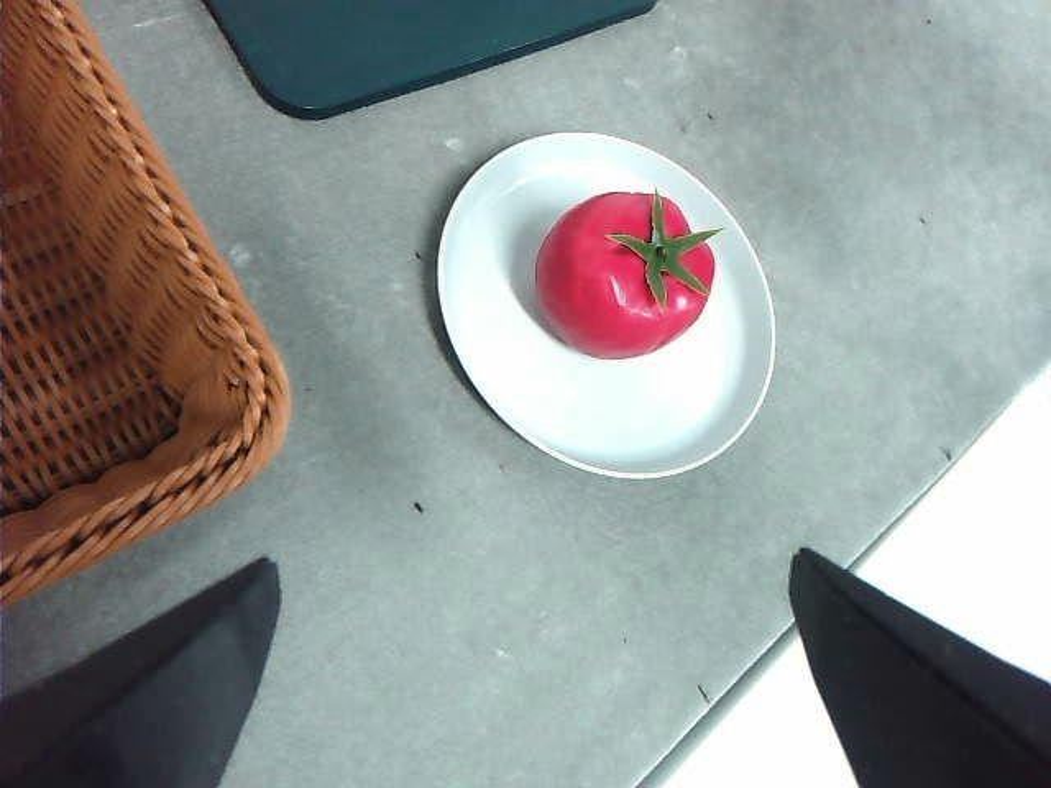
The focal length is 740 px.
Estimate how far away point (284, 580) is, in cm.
30.2
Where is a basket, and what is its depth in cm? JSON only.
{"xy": [143, 384], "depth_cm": 29.7}
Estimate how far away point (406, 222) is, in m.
0.368
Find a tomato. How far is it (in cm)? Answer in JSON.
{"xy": [626, 274], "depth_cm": 32.8}
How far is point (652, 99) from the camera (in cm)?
45.0
